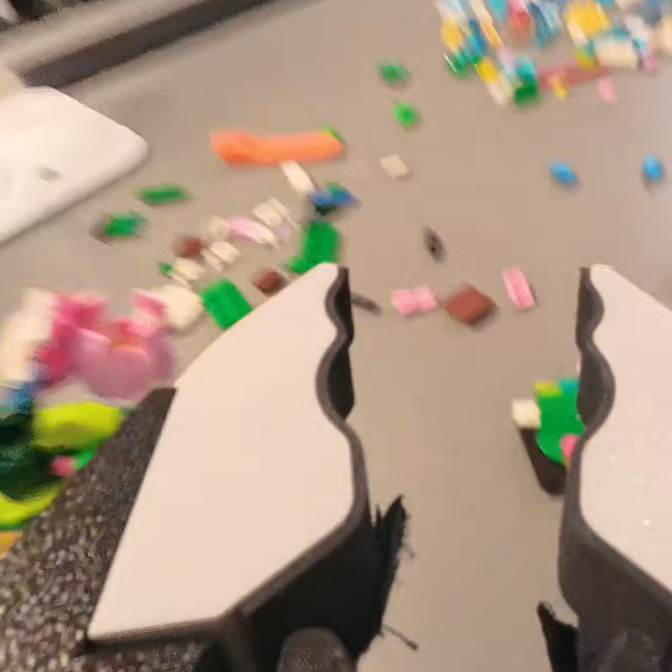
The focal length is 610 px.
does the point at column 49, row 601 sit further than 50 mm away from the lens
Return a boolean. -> True
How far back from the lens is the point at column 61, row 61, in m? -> ~0.572 m.
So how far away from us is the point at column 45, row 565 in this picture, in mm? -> ~76 mm.
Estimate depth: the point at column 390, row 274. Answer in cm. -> ~28.8 cm.
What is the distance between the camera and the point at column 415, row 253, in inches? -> ~11.5 in.
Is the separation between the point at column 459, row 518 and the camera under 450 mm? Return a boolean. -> True
